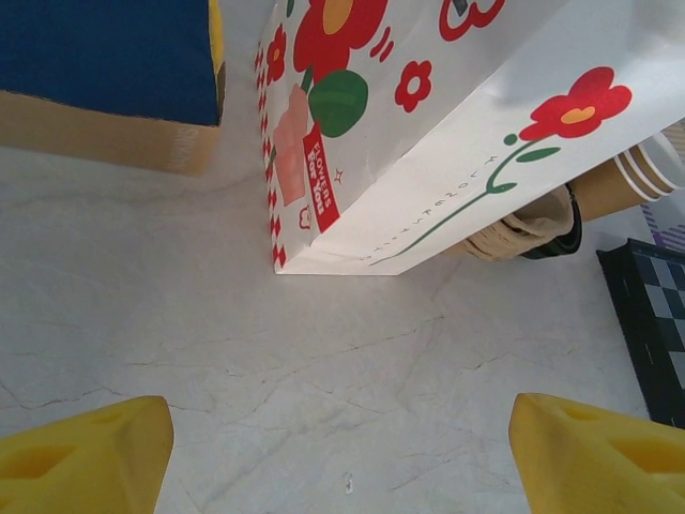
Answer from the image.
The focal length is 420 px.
1. Camera distance of the spot at (171, 297)? Use millimetres. Just the number.
264
2. Could you estimate how far the spot at (461, 141) is from the camera? Use millimetres. Just the number.
178
3. Find the real distance, not the image one, between the spot at (261, 65) and the spot at (442, 225). Use millimetres. Just the number.
214
4. Could you tell me how far apart the spot at (674, 256) and the spot at (461, 141) really are? Use millimetres. Just the number.
560
5. What's the length of the vector from the spot at (469, 56) to the spot at (171, 297)? Use millimetres. Just the number.
212
6. Please report the distance between the lens and the spot at (469, 56). Use millimetres. Just the number.
151
7. How far away from the viewer does the spot at (261, 65) sit? Use millimetres. Just the number.
351
